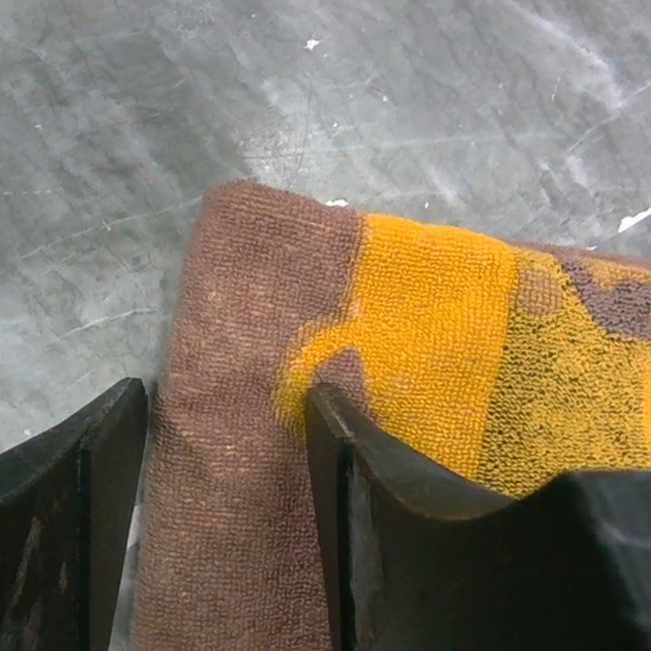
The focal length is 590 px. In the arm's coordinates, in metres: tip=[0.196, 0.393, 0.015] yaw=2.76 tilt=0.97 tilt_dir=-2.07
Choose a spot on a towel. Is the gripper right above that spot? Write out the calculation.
Towel: at (545, 360)
Where the gripper would land: (224, 396)
Error right in the image ≈ 0.081 m
Error up in the image ≈ 0.009 m
Image right, in the arm's axes = (cos(yaw), sin(yaw)) = (cos(2.76), sin(2.76)) = (-0.928, 0.372)
Image up, in the arm's axes = (-sin(yaw), cos(yaw)) = (-0.372, -0.928)
Move = error right × image right + error up × image up = 0.081 × (-0.928, 0.372) + 0.009 × (-0.372, -0.928) = (-0.079, 0.022) m
New position = tip + move = (0.196, 0.393) + (-0.079, 0.022) = (0.117, 0.415) m
Length of the move = √((-0.079)² + 0.022²) = 0.082 m
Lined up (within 0.02 m)? 0.082 ≥ 0.02, so no
